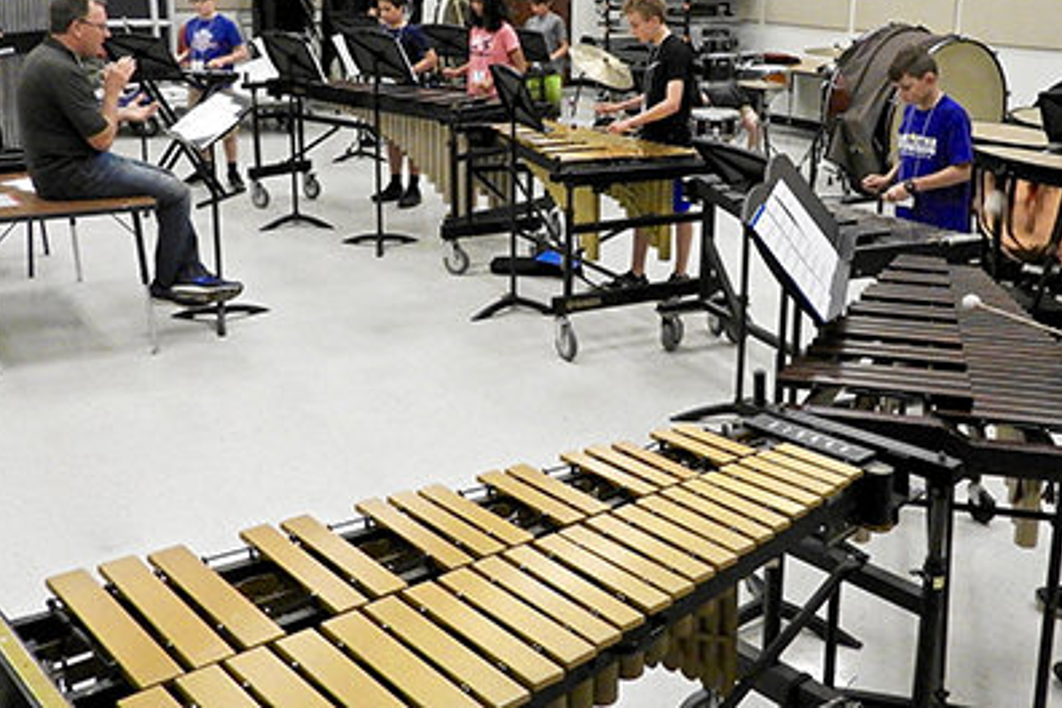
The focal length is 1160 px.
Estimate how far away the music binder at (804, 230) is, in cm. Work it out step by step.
Opposite edges: (753, 188), (846, 306)
True size: about 35.1 cm
Size in pixels = sqrt((846 - 753)^2 + (306 - 188)^2) = 150 px
Distance = focal length * true size / size in pixels = 1160 * 35.1 / 150 = 271.4 cm
